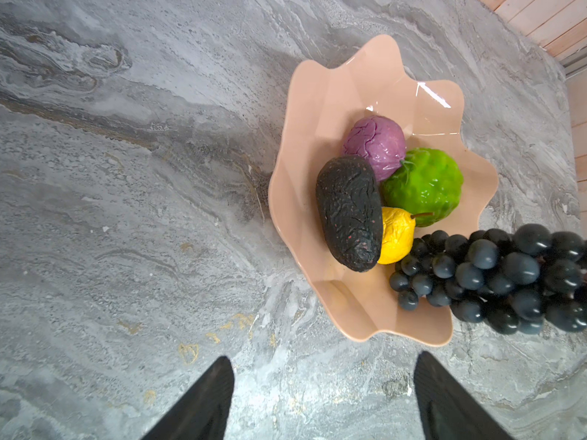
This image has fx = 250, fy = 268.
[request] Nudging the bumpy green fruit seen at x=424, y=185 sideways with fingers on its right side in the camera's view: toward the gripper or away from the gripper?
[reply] Toward the gripper.
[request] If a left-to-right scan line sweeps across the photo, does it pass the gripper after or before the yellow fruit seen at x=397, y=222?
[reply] Before.
